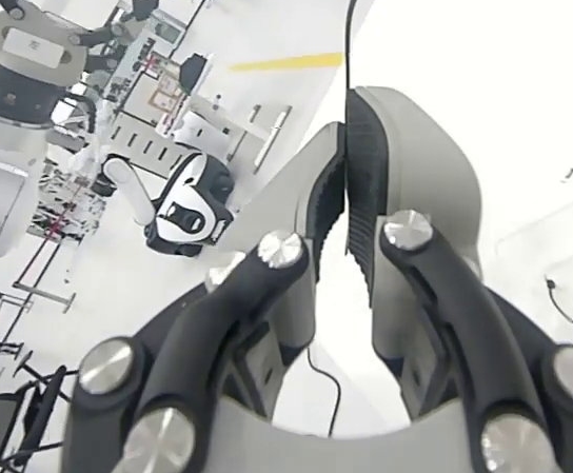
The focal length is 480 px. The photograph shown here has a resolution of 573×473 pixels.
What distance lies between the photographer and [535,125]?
32.9cm

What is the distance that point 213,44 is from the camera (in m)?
5.24

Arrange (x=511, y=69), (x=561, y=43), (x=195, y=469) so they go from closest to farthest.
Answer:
(x=195, y=469) < (x=561, y=43) < (x=511, y=69)

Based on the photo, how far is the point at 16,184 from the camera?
0.42 meters

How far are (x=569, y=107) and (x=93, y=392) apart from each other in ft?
1.13

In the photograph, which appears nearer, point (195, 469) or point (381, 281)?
point (195, 469)

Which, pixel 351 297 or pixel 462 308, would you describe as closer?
pixel 462 308

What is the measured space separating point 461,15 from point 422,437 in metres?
0.50

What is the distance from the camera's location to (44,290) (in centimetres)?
550.8

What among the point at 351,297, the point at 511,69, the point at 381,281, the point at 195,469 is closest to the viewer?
the point at 195,469

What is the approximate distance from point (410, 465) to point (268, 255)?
4.0 cm

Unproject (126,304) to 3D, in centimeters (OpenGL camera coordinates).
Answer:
(-114.6, -43.0, -386.7)

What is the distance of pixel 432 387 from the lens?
0.08 metres

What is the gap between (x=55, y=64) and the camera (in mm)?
392

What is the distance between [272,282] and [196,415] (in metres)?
0.02

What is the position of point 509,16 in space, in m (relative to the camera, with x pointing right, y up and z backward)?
(0.213, 0.208, -0.388)

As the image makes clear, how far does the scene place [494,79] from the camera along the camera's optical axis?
382 millimetres

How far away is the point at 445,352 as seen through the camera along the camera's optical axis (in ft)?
0.25

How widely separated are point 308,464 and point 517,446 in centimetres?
2.6

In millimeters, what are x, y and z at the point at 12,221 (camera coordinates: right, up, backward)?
(-229, 21, -437)

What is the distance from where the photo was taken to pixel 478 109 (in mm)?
389

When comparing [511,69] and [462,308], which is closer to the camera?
[462,308]

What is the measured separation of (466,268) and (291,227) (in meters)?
0.03
